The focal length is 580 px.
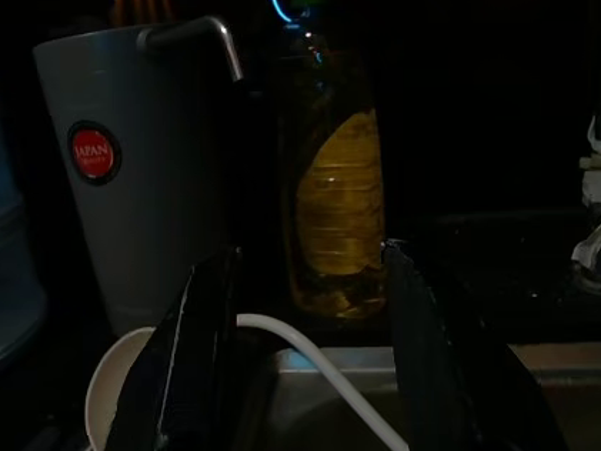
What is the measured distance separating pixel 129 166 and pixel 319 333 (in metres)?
0.19

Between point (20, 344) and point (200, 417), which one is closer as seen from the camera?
point (200, 417)

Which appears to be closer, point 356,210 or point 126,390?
point 126,390

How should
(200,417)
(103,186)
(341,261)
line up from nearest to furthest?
(200,417)
(103,186)
(341,261)

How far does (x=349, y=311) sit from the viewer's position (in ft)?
1.52

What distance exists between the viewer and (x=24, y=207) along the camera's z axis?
1.478ft

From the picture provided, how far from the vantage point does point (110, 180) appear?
0.39 m

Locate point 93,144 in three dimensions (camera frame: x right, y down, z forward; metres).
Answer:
(-0.143, -0.056, 0.388)

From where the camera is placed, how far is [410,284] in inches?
3.87

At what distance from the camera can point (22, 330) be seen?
0.44 metres

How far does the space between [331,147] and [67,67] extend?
0.650ft

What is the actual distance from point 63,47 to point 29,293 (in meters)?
0.21

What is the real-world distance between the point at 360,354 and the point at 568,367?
0.14 meters

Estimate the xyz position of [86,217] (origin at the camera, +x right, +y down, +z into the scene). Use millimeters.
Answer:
(-159, -7, 421)

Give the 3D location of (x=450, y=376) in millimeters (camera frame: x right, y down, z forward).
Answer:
(19, 19, 77)

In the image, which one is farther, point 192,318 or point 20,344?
point 20,344

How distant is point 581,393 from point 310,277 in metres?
0.20

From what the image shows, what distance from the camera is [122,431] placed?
7.0 cm

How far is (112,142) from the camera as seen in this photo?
38.5 centimetres

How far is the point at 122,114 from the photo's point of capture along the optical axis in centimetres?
38.0

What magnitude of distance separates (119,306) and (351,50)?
0.849 ft

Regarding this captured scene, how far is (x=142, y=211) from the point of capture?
15.88 inches

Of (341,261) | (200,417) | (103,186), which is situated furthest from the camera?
(341,261)
